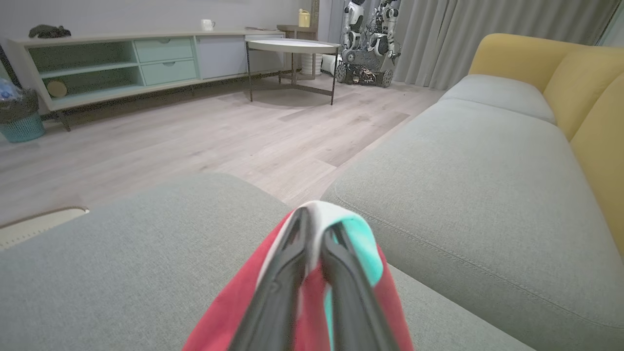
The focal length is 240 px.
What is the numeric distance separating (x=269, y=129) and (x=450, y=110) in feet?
3.537

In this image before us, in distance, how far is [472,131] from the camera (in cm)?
77.5

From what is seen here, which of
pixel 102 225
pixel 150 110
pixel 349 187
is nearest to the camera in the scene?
pixel 102 225

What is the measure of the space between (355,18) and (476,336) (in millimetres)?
3629

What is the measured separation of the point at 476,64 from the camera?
2133mm

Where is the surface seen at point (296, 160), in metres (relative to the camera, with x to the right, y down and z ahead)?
(-0.086, -0.186, 1.297)

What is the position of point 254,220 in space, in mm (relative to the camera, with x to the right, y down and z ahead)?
(-92, 39, 377)

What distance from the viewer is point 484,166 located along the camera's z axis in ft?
1.866

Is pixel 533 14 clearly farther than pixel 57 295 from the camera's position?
Yes

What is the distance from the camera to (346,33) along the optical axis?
3062 millimetres

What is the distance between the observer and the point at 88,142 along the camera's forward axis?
52.33 inches

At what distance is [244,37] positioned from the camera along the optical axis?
6.974 feet

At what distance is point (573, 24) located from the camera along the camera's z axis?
6.981 ft

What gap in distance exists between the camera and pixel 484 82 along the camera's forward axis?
63.79 inches

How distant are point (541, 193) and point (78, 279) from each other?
80.6 cm

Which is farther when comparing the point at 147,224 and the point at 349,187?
the point at 349,187

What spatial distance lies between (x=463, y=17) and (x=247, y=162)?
304.4cm

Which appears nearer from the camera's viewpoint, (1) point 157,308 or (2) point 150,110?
(1) point 157,308

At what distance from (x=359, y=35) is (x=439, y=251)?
3409 millimetres

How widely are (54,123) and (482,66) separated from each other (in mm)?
3344

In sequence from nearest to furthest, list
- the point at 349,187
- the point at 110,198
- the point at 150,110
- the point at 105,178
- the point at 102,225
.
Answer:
the point at 102,225, the point at 349,187, the point at 110,198, the point at 105,178, the point at 150,110

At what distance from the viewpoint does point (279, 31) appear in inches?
97.87

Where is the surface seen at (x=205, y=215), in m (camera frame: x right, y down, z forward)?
(-0.168, 0.032, 0.377)
